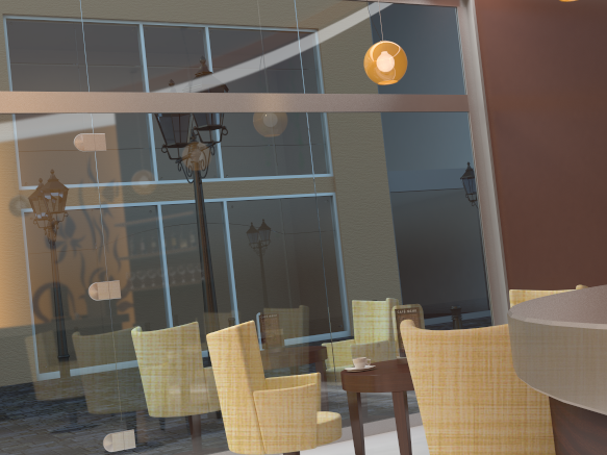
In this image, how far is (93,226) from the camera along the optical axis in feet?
20.4

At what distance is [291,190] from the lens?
6.92 meters

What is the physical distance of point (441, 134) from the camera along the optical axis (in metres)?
7.61

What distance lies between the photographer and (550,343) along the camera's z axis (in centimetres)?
113

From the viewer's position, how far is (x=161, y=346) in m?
6.35

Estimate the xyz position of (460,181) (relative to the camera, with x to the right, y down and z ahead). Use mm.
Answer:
(1309, -381, 7641)

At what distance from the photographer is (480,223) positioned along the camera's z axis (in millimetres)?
7690

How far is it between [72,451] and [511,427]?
12.7 ft

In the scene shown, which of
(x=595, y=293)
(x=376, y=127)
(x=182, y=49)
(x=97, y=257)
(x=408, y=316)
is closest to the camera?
(x=595, y=293)

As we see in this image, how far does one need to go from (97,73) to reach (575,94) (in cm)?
345

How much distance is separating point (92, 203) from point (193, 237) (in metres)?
0.74

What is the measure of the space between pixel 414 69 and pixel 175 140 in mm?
2181

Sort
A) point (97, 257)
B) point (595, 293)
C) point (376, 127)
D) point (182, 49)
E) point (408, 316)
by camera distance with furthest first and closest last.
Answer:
1. point (376, 127)
2. point (182, 49)
3. point (97, 257)
4. point (408, 316)
5. point (595, 293)

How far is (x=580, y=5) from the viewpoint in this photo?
670cm

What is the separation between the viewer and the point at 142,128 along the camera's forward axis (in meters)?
6.45

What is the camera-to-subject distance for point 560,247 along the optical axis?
7.05m

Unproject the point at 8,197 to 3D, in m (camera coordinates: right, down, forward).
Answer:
(-1.88, -0.19, 6.00)

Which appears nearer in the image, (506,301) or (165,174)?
(165,174)

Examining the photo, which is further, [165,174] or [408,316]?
[165,174]

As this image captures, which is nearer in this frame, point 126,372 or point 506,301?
point 126,372

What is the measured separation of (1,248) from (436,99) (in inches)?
143

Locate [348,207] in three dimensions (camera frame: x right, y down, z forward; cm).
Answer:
(35, -15, 713)

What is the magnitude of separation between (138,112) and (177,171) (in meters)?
0.48
